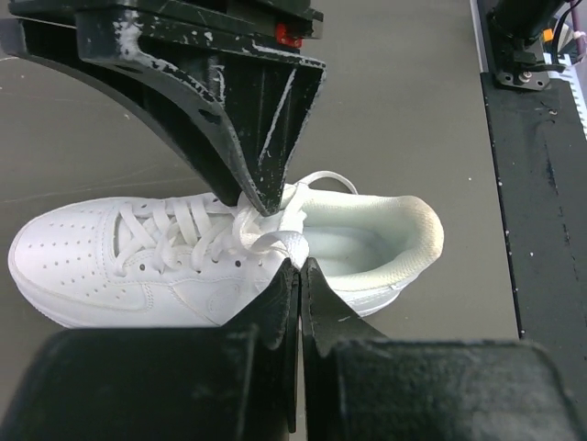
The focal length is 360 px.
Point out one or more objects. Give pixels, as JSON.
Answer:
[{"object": "lace", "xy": [285, 241]}]

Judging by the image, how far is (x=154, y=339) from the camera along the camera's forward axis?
0.03 metres

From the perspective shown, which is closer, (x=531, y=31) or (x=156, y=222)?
(x=156, y=222)

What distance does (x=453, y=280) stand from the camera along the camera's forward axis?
322 mm

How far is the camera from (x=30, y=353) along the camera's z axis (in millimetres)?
254

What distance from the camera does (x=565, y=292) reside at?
0.33 metres

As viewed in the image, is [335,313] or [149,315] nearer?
[335,313]

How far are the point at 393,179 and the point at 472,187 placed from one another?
8.6cm

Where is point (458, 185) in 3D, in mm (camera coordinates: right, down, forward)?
(162, -36, 362)

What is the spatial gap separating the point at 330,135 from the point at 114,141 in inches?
8.07

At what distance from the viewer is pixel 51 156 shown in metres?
0.31

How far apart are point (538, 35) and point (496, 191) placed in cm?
22.6

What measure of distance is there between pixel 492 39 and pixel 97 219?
0.48m

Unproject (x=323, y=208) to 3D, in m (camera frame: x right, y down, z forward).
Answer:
(0.016, -0.009, 0.236)

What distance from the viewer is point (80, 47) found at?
94 millimetres

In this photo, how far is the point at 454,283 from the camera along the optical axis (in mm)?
321

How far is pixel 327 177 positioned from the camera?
13.51 inches

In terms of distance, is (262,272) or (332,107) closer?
(262,272)
